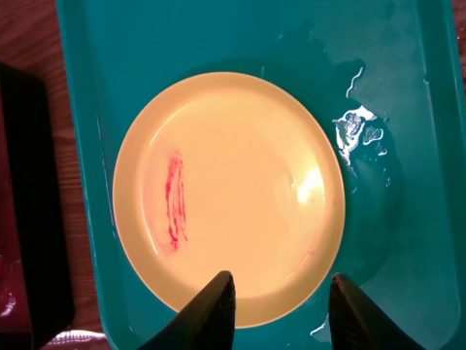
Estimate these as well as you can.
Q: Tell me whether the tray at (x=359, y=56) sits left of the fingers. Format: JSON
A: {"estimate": false}
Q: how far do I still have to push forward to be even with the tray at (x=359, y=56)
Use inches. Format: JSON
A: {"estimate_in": 6.4}
